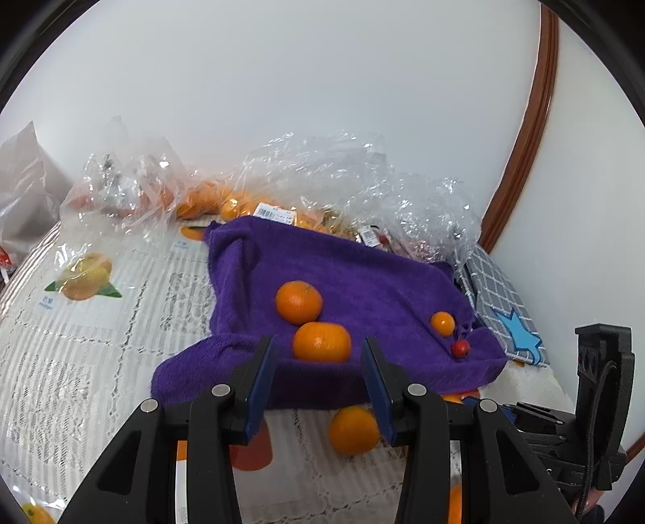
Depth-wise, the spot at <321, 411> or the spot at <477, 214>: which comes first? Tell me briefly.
Going with the spot at <321, 411>.
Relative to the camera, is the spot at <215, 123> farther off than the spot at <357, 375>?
yep
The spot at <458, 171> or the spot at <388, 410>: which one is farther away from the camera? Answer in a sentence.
The more distant is the spot at <458, 171>.
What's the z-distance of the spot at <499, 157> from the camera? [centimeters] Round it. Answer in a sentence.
It's roughly 52 centimetres from the lens.
